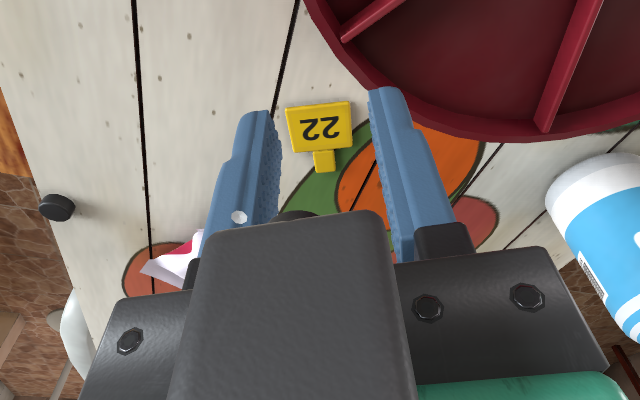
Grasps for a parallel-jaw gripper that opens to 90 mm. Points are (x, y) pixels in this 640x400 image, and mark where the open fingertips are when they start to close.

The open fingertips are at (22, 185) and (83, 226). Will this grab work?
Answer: Yes

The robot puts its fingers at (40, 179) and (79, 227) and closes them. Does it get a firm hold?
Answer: Yes

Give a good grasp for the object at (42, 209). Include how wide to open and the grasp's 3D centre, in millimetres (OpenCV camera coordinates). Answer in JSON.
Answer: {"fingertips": [[27, 191], [87, 217]], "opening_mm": 46, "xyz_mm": [-217, 4, 304]}

